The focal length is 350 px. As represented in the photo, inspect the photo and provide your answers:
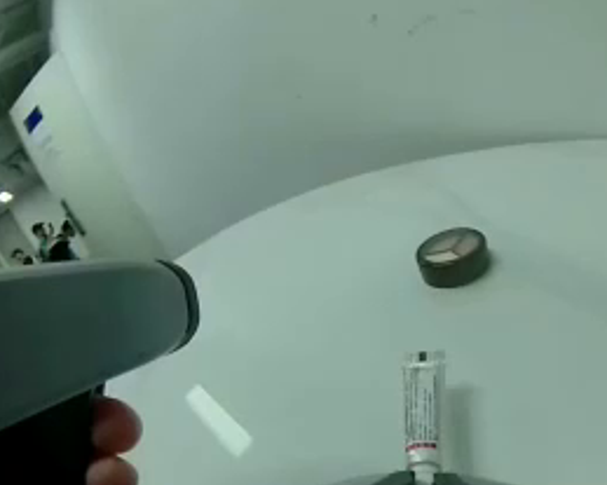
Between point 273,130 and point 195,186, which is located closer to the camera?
point 273,130

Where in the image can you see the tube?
(420,406)

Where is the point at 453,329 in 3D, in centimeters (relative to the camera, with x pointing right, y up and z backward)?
(8.1, -4.8, -18.0)

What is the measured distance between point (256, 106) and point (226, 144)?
0.806 ft

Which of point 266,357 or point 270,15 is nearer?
point 266,357

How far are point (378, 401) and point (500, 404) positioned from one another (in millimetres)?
62

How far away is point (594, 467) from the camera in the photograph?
0.079m

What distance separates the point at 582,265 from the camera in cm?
16.7

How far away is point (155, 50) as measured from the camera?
1.141 m

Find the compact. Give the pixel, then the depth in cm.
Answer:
(451,258), 21.0 cm

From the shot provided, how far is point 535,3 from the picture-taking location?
0.311 m

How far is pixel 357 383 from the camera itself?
183 millimetres

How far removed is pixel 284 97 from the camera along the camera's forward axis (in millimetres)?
754

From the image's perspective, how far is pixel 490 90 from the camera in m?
0.405

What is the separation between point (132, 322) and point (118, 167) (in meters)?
2.856

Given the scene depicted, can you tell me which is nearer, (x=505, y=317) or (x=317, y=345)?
(x=505, y=317)

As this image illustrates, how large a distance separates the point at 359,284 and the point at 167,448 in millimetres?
176

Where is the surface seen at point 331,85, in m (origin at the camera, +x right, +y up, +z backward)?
(0.039, 0.279, -0.631)

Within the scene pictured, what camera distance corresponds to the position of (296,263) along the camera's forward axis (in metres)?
0.366
